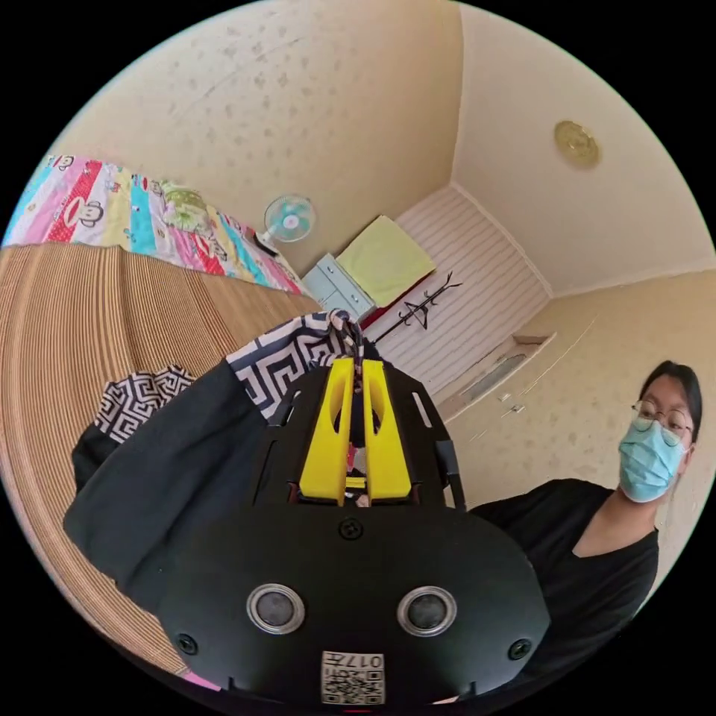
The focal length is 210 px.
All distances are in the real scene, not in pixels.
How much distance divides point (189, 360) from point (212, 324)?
19.1 cm

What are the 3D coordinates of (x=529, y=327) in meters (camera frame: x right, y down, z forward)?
(2.324, -0.536, 2.320)

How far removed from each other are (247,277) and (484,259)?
3027mm

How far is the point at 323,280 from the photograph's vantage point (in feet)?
8.083

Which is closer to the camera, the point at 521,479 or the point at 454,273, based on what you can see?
the point at 521,479

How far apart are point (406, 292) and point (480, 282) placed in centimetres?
110.7

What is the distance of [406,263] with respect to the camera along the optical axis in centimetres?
240.8

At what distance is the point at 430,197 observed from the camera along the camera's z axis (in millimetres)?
2468

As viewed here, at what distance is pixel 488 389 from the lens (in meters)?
1.964

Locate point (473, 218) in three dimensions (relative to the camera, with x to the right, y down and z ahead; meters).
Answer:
(1.675, -2.202, 2.421)

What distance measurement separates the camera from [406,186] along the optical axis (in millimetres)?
2039

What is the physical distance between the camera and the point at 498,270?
8.145 feet

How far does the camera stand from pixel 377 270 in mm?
2482

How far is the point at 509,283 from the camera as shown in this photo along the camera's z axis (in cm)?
248.5

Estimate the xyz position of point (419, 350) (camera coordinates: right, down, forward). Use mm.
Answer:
(803, -229, 2819)

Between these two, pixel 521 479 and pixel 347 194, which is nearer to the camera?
pixel 521 479

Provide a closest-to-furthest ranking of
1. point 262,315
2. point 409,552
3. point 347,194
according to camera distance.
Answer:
point 409,552 → point 262,315 → point 347,194

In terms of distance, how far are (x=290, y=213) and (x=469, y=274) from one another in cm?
243.2

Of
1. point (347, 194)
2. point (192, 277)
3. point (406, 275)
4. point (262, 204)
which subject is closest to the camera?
point (192, 277)

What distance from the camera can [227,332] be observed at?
59.6cm

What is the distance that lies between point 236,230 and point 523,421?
2.422m

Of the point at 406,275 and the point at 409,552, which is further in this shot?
the point at 406,275

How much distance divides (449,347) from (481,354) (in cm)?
50.4
